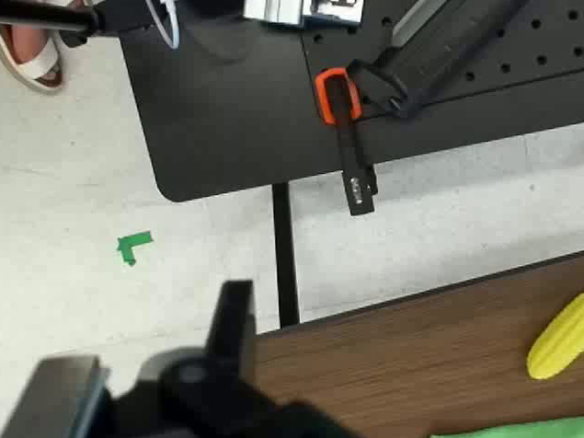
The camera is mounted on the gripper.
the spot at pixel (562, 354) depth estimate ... 577 millimetres
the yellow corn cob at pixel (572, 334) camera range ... 573 millimetres
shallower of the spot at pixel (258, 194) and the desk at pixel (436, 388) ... The desk at pixel (436, 388)
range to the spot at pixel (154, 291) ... 1450 millimetres
